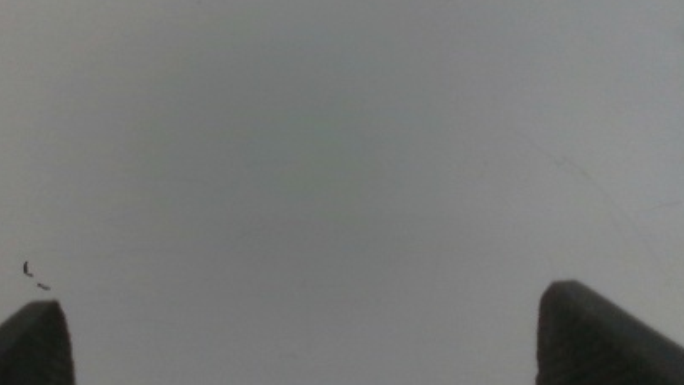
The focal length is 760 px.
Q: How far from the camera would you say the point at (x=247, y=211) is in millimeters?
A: About 295 millimetres from the camera.
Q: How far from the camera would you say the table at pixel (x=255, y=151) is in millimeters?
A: About 321 millimetres from the camera.
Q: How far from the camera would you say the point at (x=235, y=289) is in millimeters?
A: About 267 millimetres from the camera.
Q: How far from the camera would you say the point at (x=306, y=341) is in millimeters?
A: About 253 millimetres from the camera.
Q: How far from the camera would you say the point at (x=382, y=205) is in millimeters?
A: About 302 millimetres from the camera.
